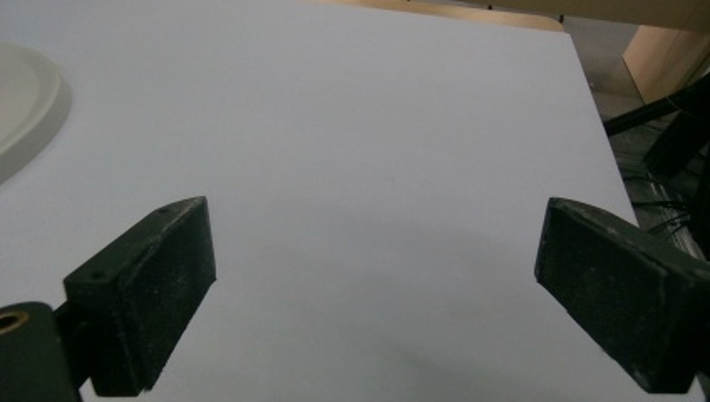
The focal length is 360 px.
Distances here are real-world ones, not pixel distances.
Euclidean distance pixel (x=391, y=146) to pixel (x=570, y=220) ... 13.5 cm.
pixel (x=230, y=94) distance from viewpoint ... 24.9 cm.
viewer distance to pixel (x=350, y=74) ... 26.7 cm.
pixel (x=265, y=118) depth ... 22.9 cm.
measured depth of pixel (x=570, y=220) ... 8.4 cm.
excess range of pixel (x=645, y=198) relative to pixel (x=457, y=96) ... 90.8 cm.
